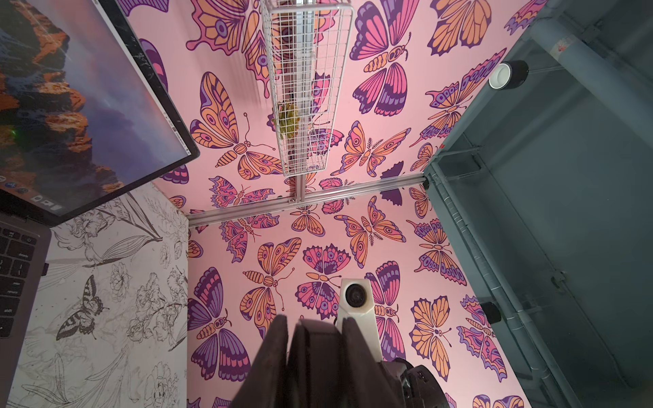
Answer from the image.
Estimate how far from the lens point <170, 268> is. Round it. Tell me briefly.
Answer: 61 cm, roughly.
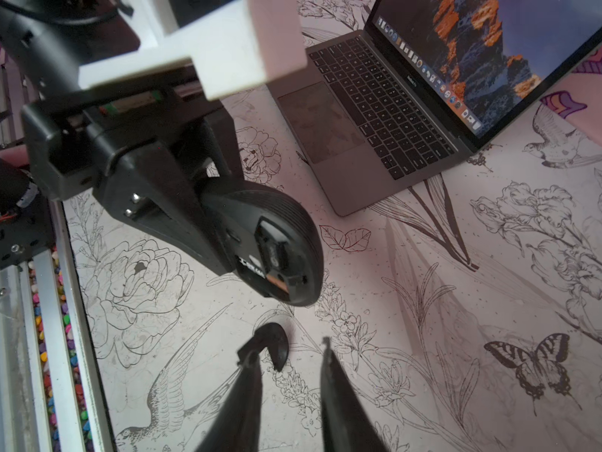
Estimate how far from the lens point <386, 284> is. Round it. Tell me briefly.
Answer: 31 cm, roughly.
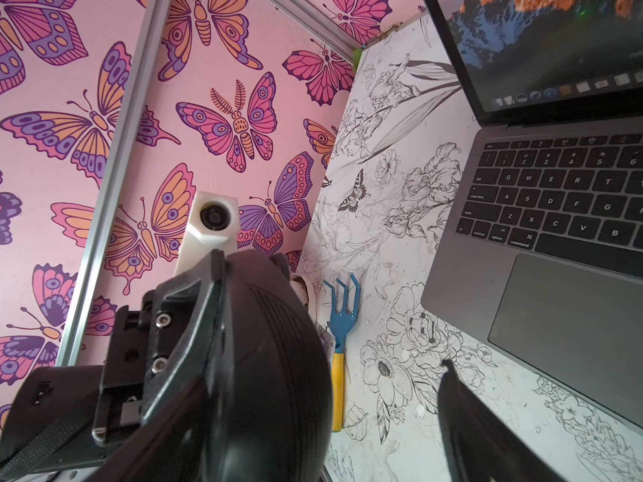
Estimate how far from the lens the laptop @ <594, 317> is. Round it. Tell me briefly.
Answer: 21 cm, roughly.
